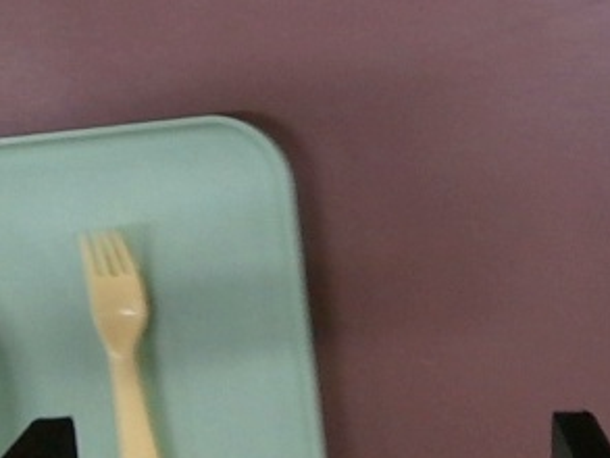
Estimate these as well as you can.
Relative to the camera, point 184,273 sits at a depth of 37.7 centimetres.
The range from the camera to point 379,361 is 37.1 centimetres.
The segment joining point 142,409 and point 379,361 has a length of 11.4 centimetres.
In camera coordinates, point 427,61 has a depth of 33.9 centimetres.
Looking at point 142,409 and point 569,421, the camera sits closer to point 569,421.
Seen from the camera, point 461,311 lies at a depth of 36.0 centimetres.
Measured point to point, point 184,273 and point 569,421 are 25.4 centimetres apart.
